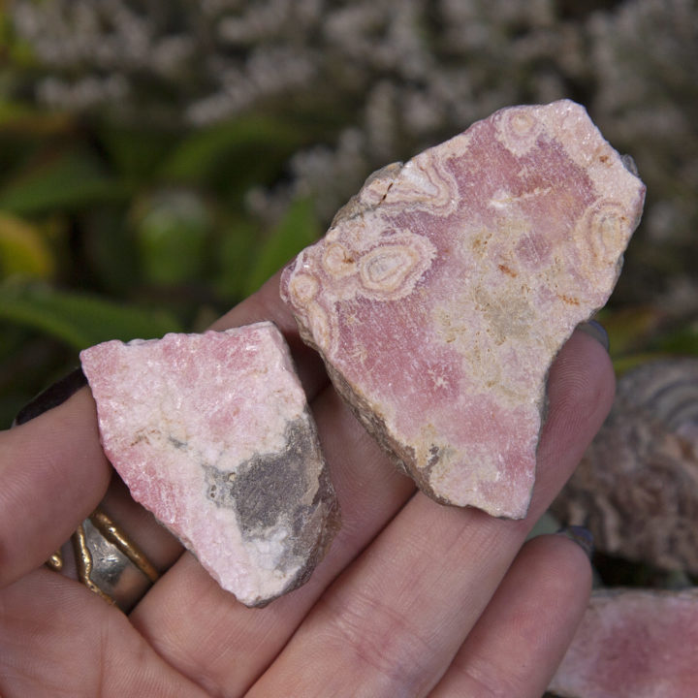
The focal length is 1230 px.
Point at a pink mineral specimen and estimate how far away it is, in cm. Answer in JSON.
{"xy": [467, 293], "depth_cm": 20.1}
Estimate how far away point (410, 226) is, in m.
0.20
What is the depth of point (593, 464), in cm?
24.2
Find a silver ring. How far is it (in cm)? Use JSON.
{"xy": [109, 561], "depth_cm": 20.4}
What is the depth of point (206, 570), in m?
0.20
